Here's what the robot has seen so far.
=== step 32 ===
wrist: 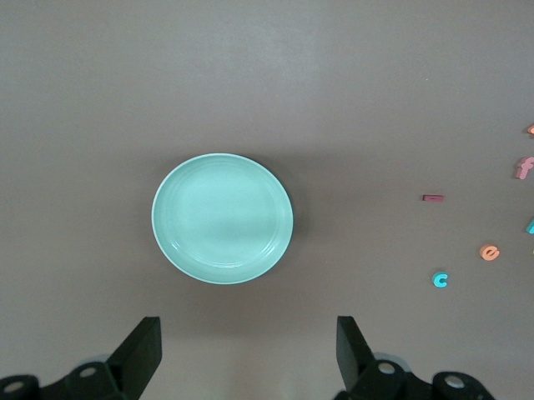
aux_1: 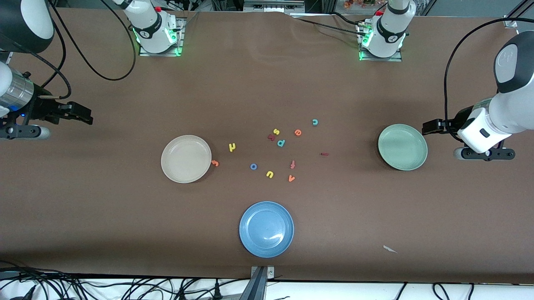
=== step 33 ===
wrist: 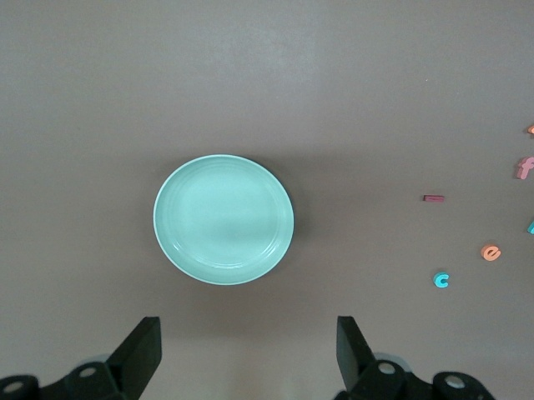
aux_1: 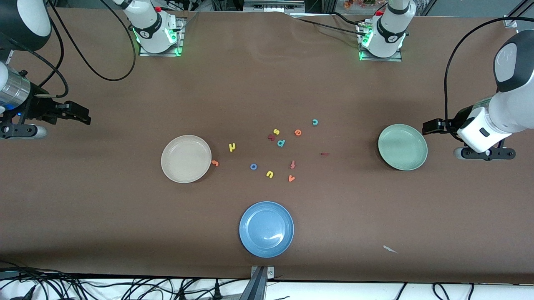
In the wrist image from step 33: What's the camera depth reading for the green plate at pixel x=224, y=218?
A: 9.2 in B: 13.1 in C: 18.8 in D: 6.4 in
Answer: C
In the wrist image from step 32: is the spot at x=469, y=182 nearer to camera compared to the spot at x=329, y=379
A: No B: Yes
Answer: B
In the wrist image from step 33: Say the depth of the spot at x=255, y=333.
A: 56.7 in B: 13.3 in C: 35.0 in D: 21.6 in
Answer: D
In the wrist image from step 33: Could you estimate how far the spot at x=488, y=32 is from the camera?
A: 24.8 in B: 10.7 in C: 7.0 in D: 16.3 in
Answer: D
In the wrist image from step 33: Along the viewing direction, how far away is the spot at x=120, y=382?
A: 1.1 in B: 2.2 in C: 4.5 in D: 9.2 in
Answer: C
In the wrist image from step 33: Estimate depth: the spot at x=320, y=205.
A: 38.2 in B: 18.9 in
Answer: B
